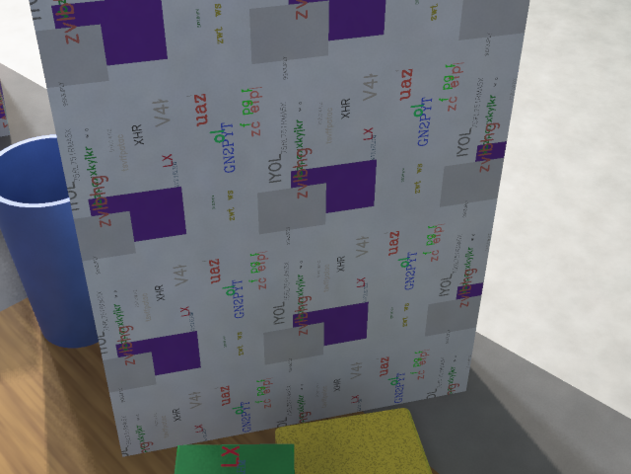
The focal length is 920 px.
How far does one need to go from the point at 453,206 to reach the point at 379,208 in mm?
37

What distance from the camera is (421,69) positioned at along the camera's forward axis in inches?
14.95

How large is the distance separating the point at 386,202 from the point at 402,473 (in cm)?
12.7

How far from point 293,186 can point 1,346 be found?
9.68 inches

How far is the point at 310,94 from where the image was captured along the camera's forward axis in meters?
0.374

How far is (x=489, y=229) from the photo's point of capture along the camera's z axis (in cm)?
44.7

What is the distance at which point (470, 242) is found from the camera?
1.473 feet

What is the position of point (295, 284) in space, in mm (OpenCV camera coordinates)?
(-10, 23, 438)

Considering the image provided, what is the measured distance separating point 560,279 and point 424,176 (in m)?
1.333

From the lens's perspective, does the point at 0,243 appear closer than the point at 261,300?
No

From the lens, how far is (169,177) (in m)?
0.383

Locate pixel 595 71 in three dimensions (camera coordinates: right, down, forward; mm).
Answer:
(690, -408, 2275)

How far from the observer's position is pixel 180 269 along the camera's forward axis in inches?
16.34

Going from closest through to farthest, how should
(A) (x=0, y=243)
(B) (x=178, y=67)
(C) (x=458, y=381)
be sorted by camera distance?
(B) (x=178, y=67) < (C) (x=458, y=381) < (A) (x=0, y=243)

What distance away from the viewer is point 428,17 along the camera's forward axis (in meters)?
0.365

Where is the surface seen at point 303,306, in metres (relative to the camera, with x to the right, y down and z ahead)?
(-0.006, 0.034, 0.449)

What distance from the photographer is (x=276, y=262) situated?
42.6 centimetres

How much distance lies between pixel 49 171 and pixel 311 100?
0.214 meters

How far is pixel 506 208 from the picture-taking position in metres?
1.846

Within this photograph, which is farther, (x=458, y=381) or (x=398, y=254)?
(x=458, y=381)

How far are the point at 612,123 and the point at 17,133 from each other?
5.413ft

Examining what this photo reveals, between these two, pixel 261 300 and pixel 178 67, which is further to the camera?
pixel 261 300

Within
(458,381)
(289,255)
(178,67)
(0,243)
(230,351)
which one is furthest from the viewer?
(0,243)
